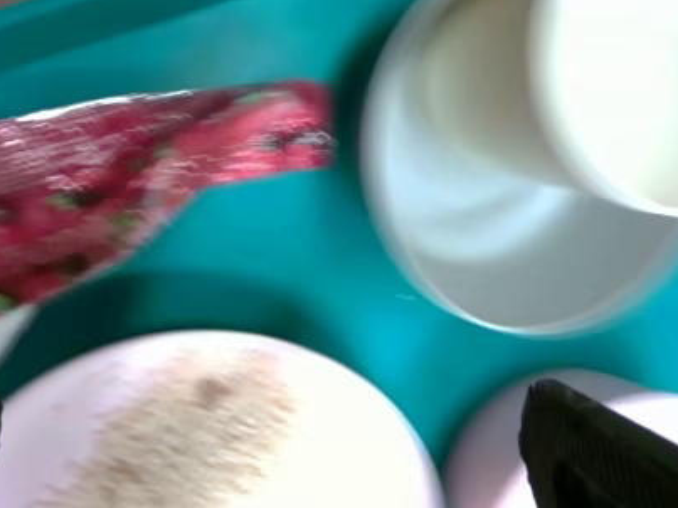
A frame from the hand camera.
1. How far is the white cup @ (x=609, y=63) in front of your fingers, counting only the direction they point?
4.9 centimeters
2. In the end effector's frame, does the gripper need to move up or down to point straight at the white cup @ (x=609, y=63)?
up
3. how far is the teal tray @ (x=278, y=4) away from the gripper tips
13.9 centimeters
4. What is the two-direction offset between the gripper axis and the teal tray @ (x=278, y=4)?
0.6 centimeters to the right, 5.2 centimeters up
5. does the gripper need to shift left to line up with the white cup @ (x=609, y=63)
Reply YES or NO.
NO
